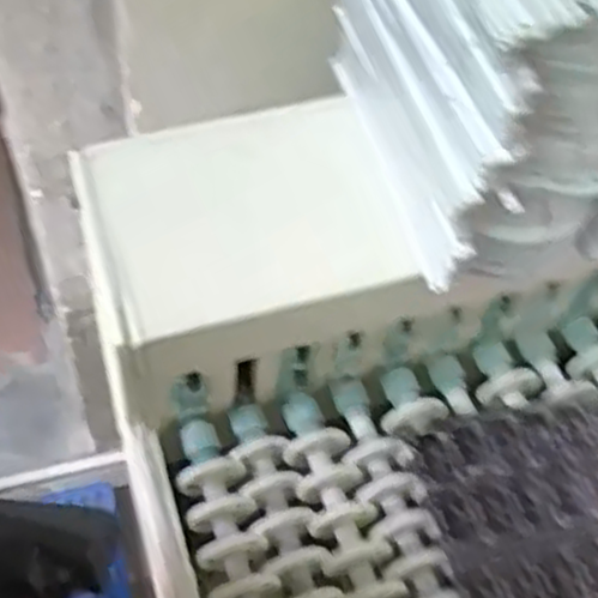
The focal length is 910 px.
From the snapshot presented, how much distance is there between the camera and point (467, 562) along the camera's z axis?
0.560 metres

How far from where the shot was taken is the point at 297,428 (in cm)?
61.2

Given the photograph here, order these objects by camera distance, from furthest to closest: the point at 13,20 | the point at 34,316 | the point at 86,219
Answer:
the point at 34,316
the point at 13,20
the point at 86,219

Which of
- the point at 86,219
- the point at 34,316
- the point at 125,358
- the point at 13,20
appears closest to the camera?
the point at 125,358

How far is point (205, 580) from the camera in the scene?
0.561 metres

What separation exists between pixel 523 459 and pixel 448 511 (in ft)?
0.195

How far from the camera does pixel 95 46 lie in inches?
34.84

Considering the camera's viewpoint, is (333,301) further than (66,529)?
Yes

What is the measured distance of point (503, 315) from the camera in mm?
643

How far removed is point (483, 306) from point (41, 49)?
54.2 cm

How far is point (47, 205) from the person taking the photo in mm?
1040

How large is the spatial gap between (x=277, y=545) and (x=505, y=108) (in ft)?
0.991

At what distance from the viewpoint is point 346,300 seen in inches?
21.50

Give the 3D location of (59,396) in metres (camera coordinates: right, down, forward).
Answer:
(-0.466, 0.186, 1.770)

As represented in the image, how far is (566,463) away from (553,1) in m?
0.324

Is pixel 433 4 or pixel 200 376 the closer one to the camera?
pixel 433 4

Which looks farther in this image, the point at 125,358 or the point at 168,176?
the point at 168,176

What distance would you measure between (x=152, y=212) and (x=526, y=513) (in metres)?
0.293

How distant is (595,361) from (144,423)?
0.307 meters

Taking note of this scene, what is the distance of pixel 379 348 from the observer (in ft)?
2.017

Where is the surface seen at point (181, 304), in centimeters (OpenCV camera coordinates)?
(-6.9, 0.3, 53.1)

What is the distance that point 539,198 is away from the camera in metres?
0.491

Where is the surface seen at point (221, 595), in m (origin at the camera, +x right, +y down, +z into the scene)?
(-0.046, 0.170, 0.544)
